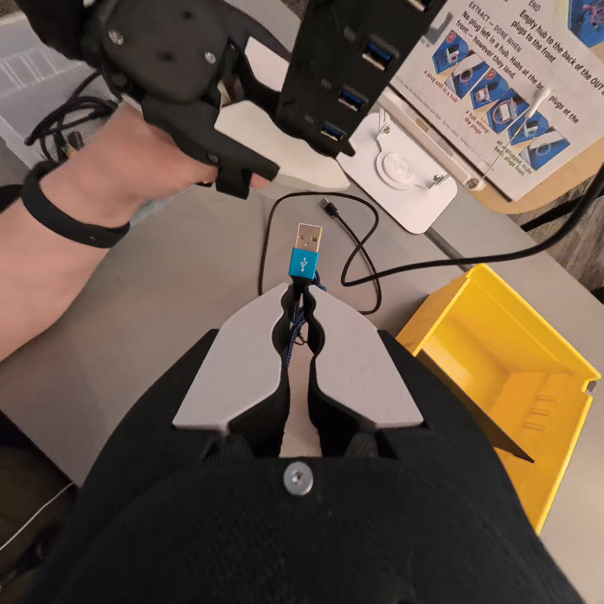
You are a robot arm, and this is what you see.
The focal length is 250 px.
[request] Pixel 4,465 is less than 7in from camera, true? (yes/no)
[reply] No.
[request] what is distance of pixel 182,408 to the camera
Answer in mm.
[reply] 68mm.
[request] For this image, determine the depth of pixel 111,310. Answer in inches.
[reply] 12.5in.
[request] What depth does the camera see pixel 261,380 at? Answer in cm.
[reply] 7.5cm.
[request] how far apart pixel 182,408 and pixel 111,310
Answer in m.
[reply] 0.326m.
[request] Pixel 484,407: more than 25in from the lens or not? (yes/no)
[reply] No.
